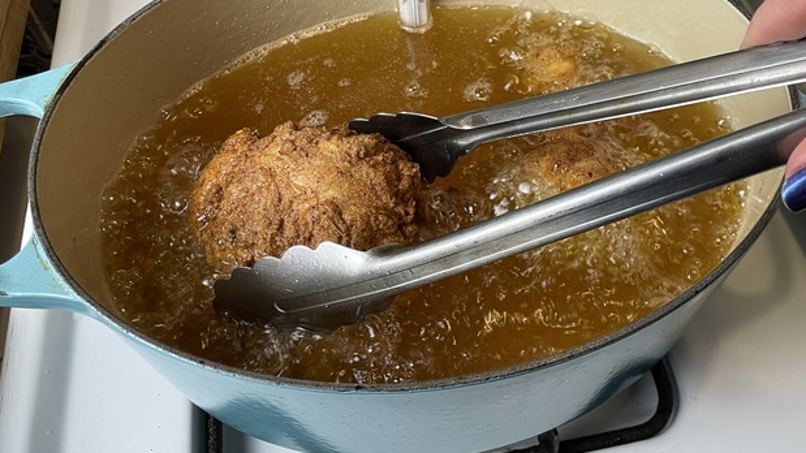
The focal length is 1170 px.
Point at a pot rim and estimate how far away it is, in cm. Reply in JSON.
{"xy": [376, 388], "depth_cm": 38.6}
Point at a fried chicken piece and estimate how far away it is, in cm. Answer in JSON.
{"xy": [304, 193], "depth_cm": 48.0}
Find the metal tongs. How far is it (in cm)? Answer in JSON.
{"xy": [606, 199], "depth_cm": 41.5}
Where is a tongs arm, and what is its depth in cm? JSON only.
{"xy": [551, 219], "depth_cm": 42.2}
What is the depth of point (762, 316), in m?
0.530
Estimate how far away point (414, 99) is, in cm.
57.5
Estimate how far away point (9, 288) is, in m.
0.416
